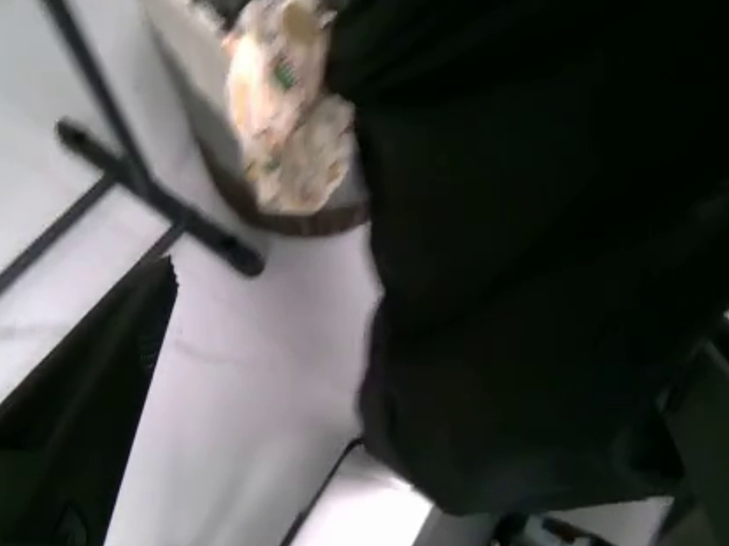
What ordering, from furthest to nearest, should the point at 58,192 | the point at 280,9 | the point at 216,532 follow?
the point at 58,192 > the point at 216,532 > the point at 280,9

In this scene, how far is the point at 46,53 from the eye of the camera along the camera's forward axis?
989 millimetres

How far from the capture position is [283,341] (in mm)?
823

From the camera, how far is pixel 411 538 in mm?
495

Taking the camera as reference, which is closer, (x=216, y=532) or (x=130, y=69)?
(x=216, y=532)

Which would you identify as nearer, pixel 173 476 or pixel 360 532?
pixel 360 532

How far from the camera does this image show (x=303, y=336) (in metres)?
0.829

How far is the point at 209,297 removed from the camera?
83.9 cm

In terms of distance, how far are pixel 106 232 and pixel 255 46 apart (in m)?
0.547

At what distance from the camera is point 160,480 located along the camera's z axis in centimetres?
72.4

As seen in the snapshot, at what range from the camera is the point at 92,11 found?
1036 mm

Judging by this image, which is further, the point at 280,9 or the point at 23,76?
the point at 23,76

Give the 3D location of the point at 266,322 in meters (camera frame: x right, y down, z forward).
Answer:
(-0.143, 0.072, 0.832)

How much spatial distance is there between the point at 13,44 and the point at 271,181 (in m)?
0.792

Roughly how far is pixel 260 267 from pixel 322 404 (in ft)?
0.741

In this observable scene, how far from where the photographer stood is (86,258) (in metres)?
0.846

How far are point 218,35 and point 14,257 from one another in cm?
57.8

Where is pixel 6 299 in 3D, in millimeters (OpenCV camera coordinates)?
(-516, 38, 805)

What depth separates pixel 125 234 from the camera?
34.22 inches

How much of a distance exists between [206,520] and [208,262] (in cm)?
36.6

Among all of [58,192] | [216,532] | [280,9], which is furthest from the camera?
[58,192]

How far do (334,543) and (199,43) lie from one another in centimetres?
44.6

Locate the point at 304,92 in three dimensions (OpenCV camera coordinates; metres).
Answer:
(-0.043, -0.131, 0.419)
